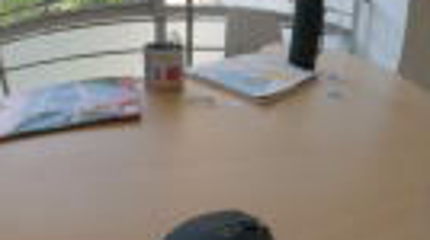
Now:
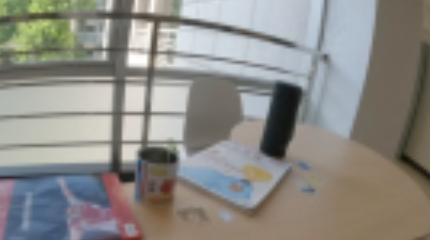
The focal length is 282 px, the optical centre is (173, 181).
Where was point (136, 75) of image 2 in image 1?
[175, 12]
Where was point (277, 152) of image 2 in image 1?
[305, 63]
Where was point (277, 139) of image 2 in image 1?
[303, 49]
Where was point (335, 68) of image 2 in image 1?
[377, 8]
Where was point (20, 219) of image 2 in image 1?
[33, 111]
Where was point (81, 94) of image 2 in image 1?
[122, 33]
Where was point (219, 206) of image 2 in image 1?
[231, 96]
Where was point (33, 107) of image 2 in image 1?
[75, 49]
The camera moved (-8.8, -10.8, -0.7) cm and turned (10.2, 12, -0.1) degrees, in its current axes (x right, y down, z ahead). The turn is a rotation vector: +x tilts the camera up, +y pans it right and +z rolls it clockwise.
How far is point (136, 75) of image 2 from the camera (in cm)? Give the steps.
Same point in image 1: (175, 12)
Lens distortion: too large to triangulate
Depth ~ 168.9 cm
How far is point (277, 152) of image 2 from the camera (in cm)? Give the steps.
Same point in image 1: (305, 63)
Lens distortion: too large to triangulate
Depth ~ 74.4 cm
